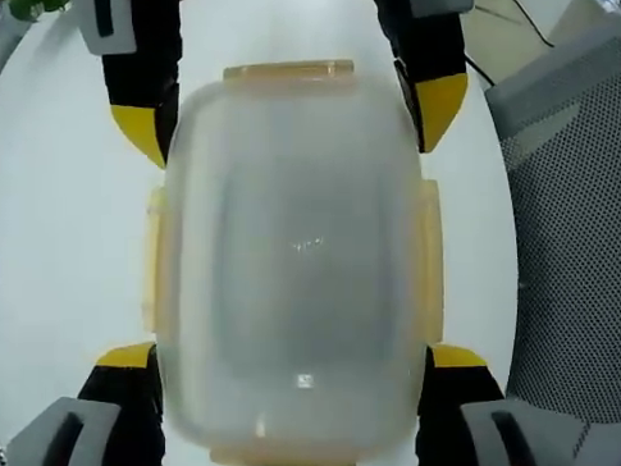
I want the one farther from the camera, point (72, 176) or point (160, 104). -> point (72, 176)
Tell me whether point (254, 51) is closer to the camera than point (508, 352). Return a boolean. -> False
depth of point (206, 8)
Give it in cm. -> 22.0
How far is point (136, 329) away from point (160, 104) in cm? -> 16.7
Please tell me the depth of point (136, 329) as seen from the camera. Give it in cm. -> 16.8
Give me the depth of point (90, 215). Give it in cm. -> 18.6
